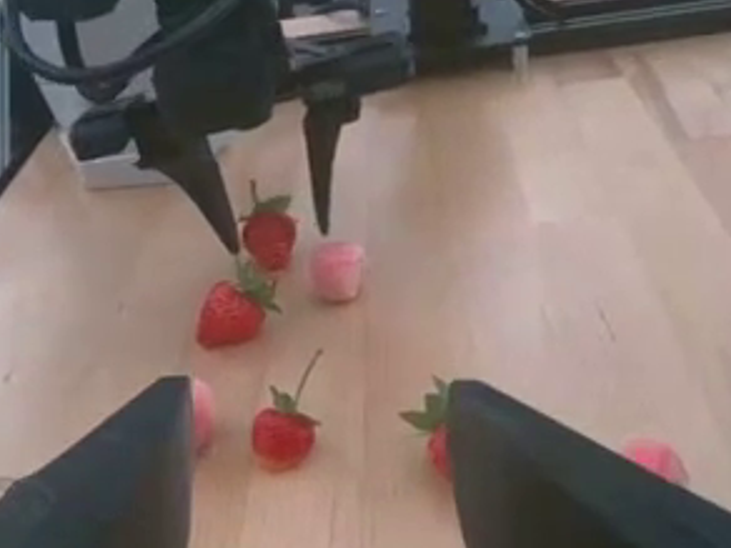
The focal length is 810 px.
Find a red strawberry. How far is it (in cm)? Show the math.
Location: (241, 301)
Endpoints: (203, 346), (263, 278)
Size in the image = √((263 - 203)² + (346 - 278)²) = 91 px
Real size ≈ 4.7 cm
Depth = focal length × real size / size in the image = 810 × 4.7 / 91 = 41.8 cm
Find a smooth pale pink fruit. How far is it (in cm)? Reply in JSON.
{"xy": [336, 256], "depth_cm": 43.0}
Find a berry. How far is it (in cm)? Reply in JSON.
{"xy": [269, 231], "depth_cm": 46.7}
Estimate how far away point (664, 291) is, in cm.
39.3
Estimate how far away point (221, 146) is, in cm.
62.0
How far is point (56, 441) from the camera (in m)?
0.389
